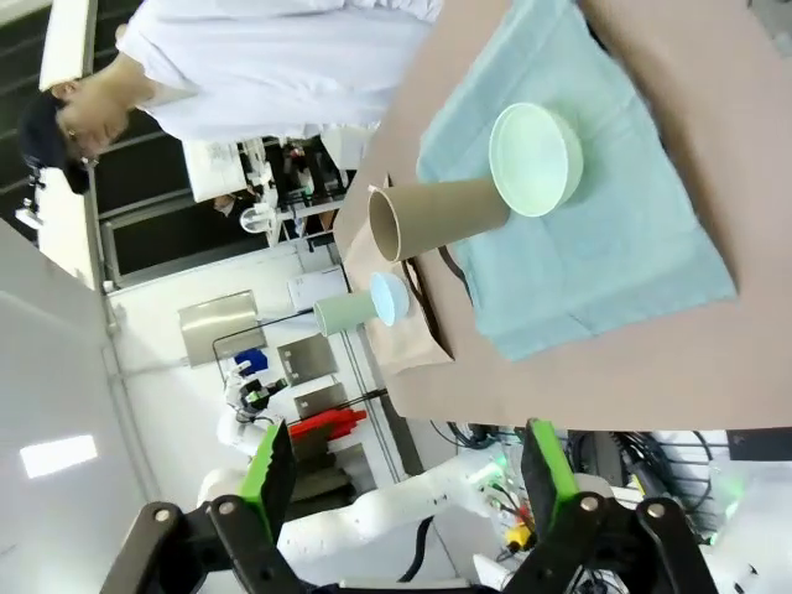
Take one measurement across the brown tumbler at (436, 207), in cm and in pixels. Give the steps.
Real size ≈ 7.0 cm
Opposite edges: (430, 185), (447, 243)
Size in the image = √((447 − 430)² + (243 − 185)²) = 60 px
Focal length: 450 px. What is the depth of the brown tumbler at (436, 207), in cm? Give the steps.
Distance from the camera = focal length × real size ÷ size in the image = 450 × 7.0 ÷ 60 = 52.5 cm
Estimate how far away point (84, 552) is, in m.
2.406
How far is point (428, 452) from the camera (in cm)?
393.1
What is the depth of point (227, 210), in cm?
412.4
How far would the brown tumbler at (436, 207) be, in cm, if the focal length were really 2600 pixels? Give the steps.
Distance from the camera = focal length × real size ÷ size in the image = 2600 × 7.0 ÷ 60 = 303.3 cm
